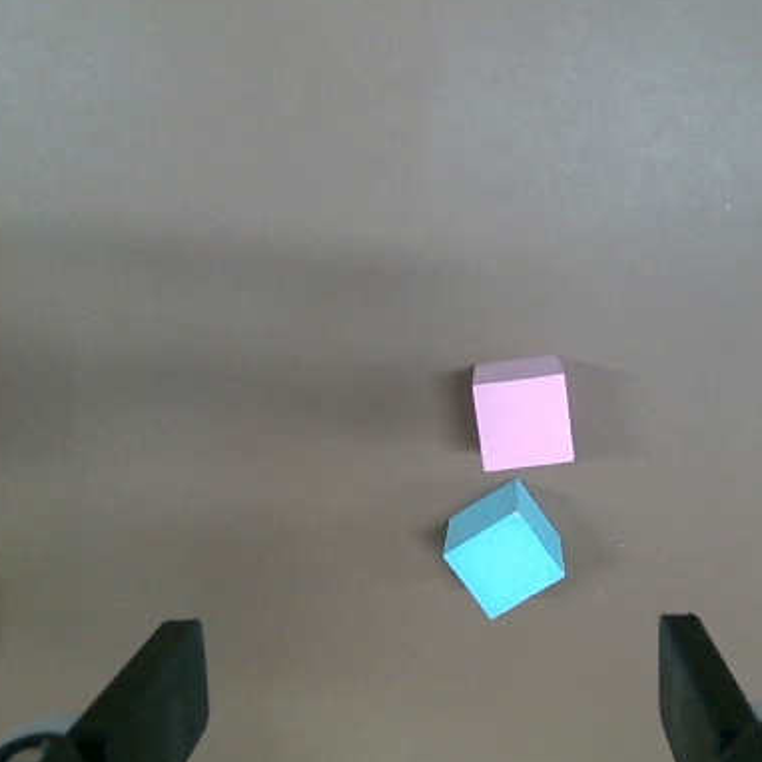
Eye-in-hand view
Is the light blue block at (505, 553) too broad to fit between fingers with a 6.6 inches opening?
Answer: Nope
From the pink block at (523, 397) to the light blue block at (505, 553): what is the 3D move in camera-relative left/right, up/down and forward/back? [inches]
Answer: left by 0.4; down by 4.2; forward by 1.1
